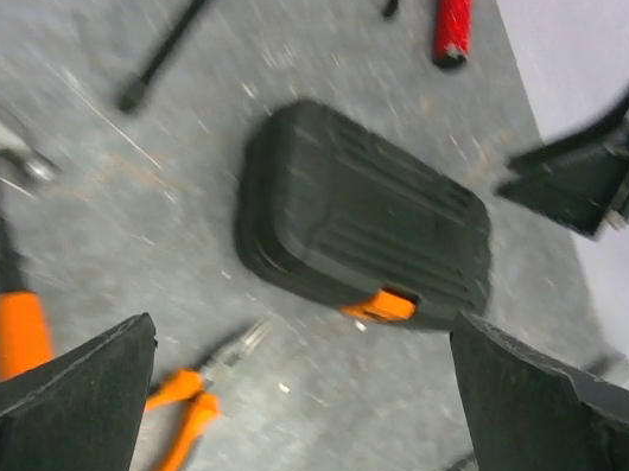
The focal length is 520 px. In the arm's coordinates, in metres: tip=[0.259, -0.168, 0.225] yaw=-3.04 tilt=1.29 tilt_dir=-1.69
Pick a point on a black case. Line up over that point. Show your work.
Black case: pixel (362, 229)
Going straight down, the gripper lands at: (99, 384)
Error right in the picture ≈ 0.160 m
Error up in the picture ≈ 0.118 m
Picture right, in the arm's axes = (cos(yaw), sin(yaw)) = (cos(-3.04), sin(-3.04)) = (-0.995, -0.101)
Picture up, in the arm's axes = (-sin(yaw), cos(yaw)) = (0.101, -0.995)
Move = error right * picture right + error up * picture up = 0.160 * (-0.995, -0.101) + 0.118 * (0.101, -0.995) = (-0.147, -0.134) m
New position = tip + move = (0.259, -0.168) + (-0.147, -0.134) = (0.112, -0.302) m
Length of the move = sqrt((-0.147)^2 + (-0.134)^2) = 0.199 m
Lined up to begin with (within 0.02 m)? 0.199 >= 0.02, so no
